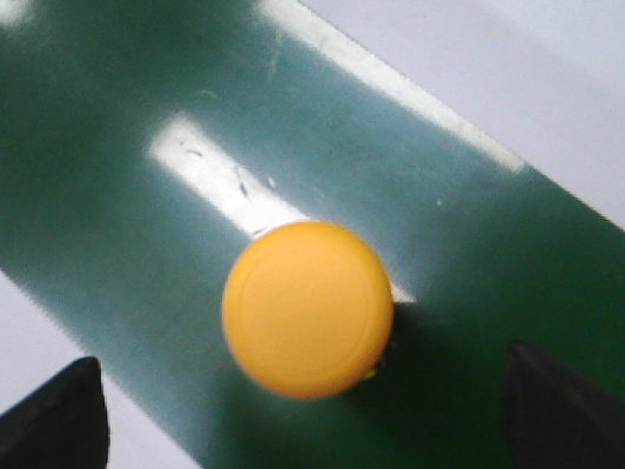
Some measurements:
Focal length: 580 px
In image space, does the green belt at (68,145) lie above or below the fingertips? above
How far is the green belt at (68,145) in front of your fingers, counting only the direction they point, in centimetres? 12
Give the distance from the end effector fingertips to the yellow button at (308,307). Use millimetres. 18
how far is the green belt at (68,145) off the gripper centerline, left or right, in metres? left by 0.09
